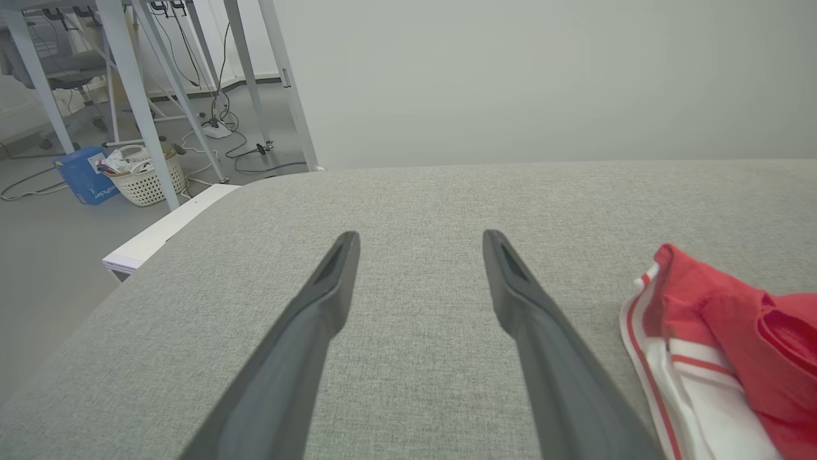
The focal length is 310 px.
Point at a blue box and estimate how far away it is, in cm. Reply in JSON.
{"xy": [86, 175], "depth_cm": 119.3}
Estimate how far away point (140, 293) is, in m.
0.280
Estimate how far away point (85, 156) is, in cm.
117.9
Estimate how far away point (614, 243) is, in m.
0.254
